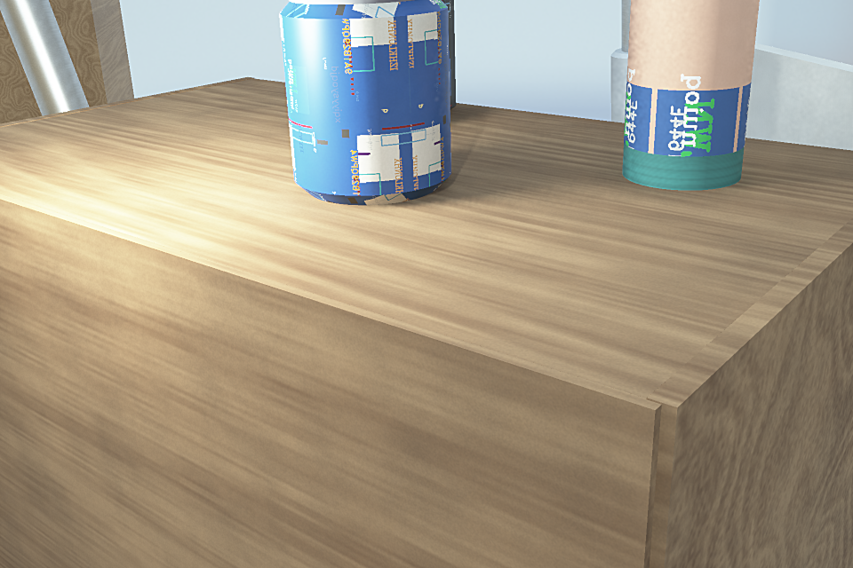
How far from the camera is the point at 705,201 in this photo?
0.37 m

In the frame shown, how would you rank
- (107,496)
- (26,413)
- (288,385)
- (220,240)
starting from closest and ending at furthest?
(288,385)
(220,240)
(107,496)
(26,413)

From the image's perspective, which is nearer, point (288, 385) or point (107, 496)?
point (288, 385)

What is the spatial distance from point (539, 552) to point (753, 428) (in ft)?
0.25

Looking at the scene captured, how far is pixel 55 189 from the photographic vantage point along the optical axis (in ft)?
1.39

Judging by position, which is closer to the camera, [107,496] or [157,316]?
[157,316]

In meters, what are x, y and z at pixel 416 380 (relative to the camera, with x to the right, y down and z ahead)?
(-0.003, 0.029, 0.271)

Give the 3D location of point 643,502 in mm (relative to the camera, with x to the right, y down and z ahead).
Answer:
(56, 56, 231)

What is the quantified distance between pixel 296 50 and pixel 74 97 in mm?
600

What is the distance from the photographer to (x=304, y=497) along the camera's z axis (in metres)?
0.33

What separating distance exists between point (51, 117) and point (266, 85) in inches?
6.22

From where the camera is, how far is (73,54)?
1.94 m

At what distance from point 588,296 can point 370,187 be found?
125 mm

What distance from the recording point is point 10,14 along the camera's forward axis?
0.85 meters

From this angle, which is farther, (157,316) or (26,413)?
(26,413)

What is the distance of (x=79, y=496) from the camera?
462 mm

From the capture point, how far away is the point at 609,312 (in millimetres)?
274

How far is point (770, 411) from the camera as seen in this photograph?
28.6 cm

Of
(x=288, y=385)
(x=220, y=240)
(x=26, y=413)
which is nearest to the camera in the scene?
(x=288, y=385)

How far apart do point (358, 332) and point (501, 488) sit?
6.5 cm

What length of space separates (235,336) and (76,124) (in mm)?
306

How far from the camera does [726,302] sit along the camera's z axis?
27.8cm

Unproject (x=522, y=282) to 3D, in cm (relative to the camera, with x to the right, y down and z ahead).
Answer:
(3.2, 0.0, 29.8)
